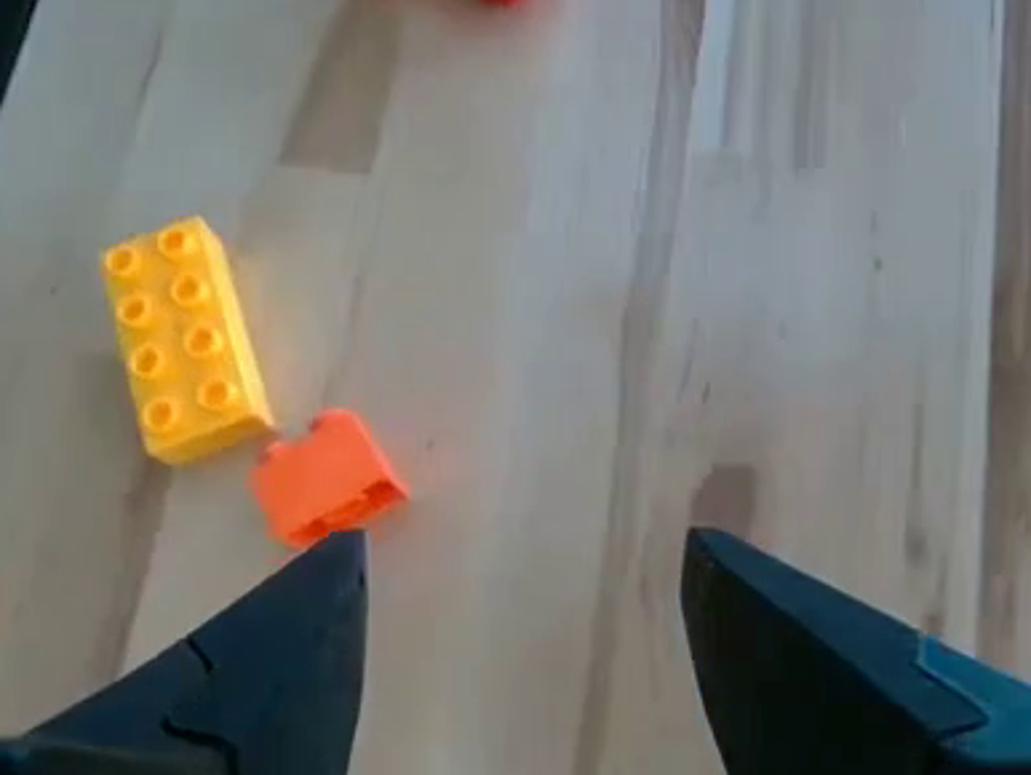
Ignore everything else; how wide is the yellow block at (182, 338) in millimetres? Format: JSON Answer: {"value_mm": 34}
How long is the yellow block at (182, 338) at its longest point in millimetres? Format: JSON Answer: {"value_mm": 67}
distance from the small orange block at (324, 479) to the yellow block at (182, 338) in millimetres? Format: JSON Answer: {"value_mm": 63}
